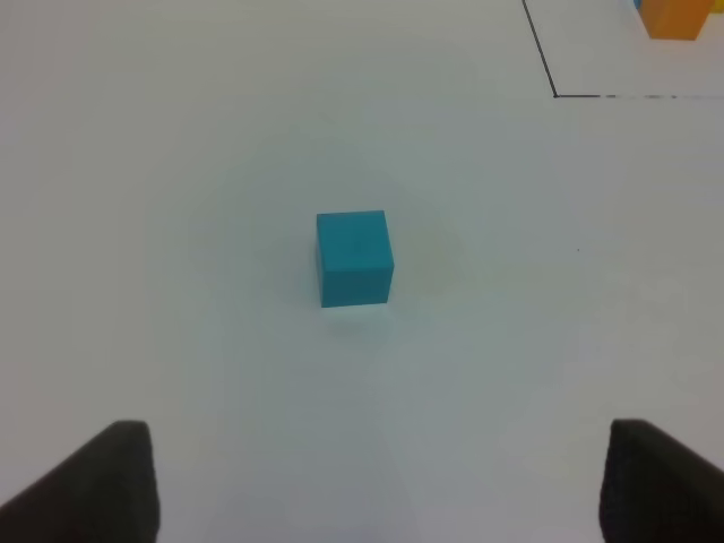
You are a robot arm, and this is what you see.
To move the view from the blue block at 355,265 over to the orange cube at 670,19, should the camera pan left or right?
right
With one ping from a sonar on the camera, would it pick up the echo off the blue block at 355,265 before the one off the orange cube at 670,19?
yes
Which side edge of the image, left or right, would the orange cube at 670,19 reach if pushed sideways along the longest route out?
left
